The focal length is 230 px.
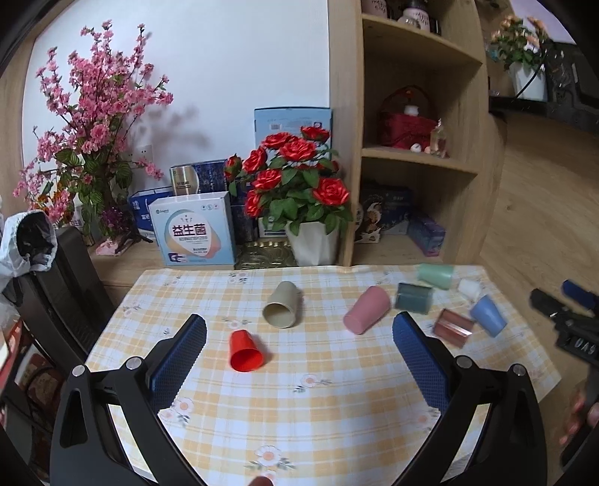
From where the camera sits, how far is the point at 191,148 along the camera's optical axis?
0.83 metres

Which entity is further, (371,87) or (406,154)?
(371,87)

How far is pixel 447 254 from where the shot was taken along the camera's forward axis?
74.4 centimetres

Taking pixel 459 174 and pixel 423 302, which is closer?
pixel 423 302

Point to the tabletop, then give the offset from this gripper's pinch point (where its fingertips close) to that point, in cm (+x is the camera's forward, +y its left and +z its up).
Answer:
(337,404), offset (20.1, -6.8, -23.8)

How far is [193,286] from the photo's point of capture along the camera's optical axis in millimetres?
615

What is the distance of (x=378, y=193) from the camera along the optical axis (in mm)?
791

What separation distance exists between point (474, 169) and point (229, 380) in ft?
2.81

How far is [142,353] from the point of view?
393 millimetres

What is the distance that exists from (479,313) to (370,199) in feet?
1.77

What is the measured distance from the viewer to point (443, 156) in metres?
0.58

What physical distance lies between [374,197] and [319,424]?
0.73m

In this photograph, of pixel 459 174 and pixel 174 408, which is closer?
pixel 174 408

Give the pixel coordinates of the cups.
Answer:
[282,310]

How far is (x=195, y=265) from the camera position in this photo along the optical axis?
757mm

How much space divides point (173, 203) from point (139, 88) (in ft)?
2.06

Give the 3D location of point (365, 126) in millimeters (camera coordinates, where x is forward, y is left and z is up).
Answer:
(781, -264, 475)

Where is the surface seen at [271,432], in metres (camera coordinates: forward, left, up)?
(0.284, 0.043, -0.300)

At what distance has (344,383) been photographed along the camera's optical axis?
370 millimetres
